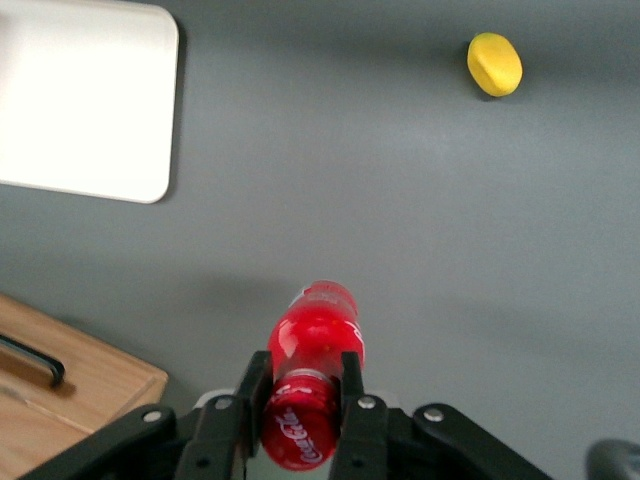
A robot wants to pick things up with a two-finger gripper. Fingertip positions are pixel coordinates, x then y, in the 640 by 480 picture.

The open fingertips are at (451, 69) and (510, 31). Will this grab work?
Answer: Yes

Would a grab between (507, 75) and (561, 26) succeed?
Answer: No

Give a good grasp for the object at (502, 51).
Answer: [[457, 77], [523, 58]]

